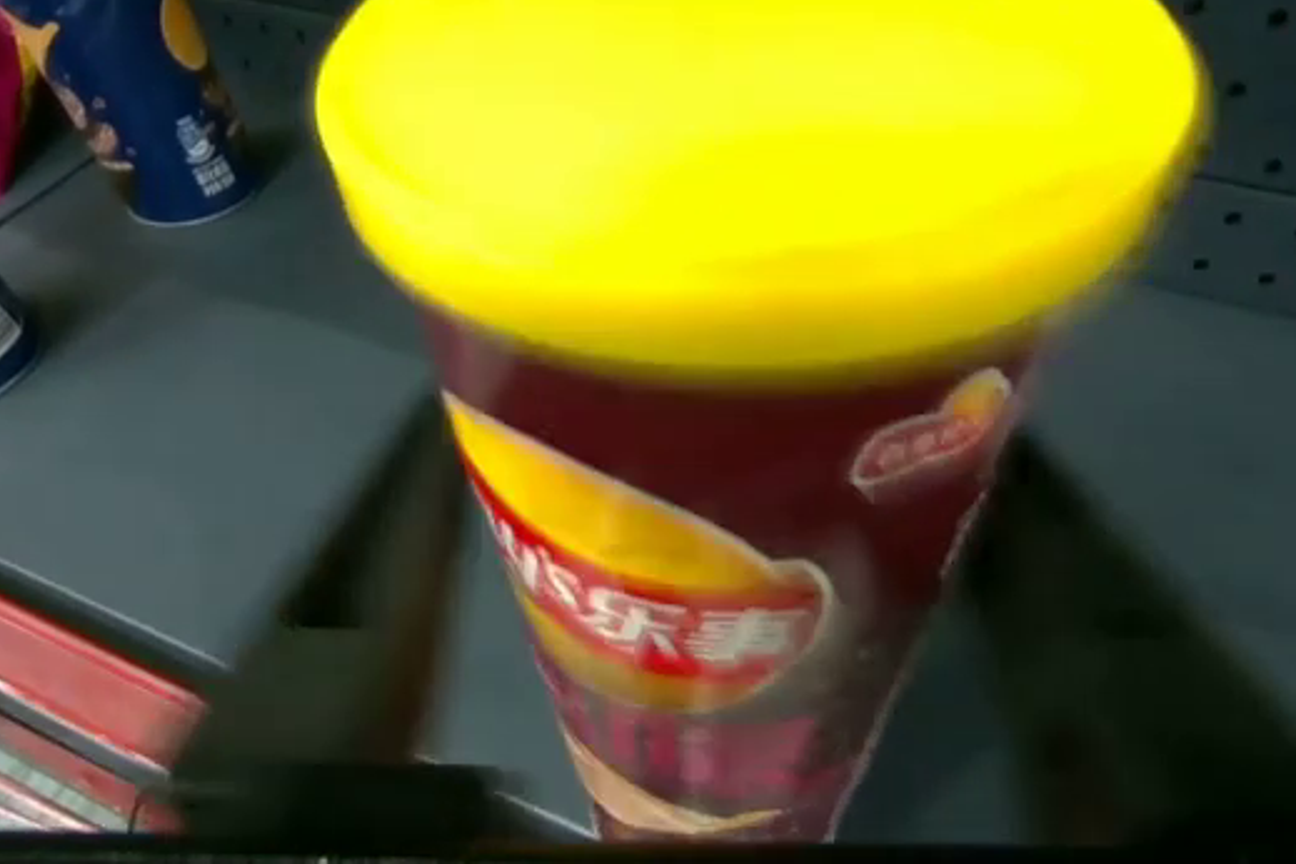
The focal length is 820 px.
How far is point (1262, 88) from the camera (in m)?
0.294
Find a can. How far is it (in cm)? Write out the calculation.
Location: (103, 23)
Endpoints: (67, 110), (197, 30)
Apparent size = sqrt((197 - 67)^2 + (110 - 30)^2) = 153 px
Real size ≈ 6.2 cm
Distance from the camera = focal length * real size / apparent size = 820 * 6.2 / 153 = 33.2 cm
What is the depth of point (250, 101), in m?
0.445
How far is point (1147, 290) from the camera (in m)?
0.355
